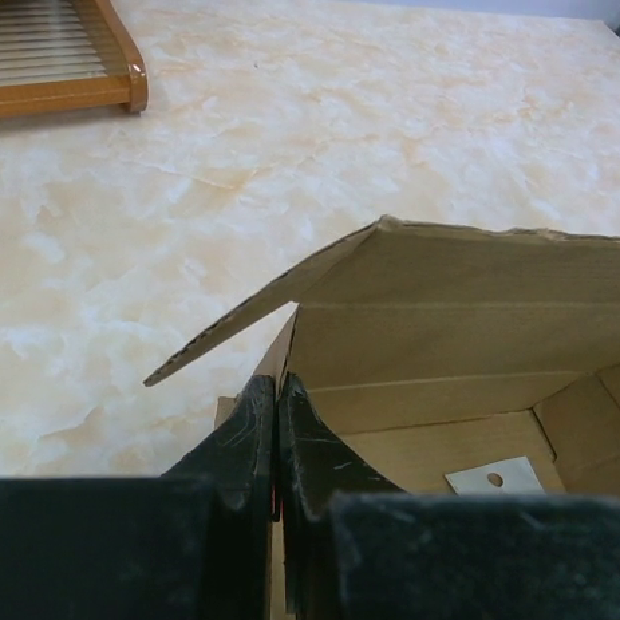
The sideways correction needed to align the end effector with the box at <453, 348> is 2 in right.
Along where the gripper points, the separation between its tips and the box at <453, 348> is 1 in.
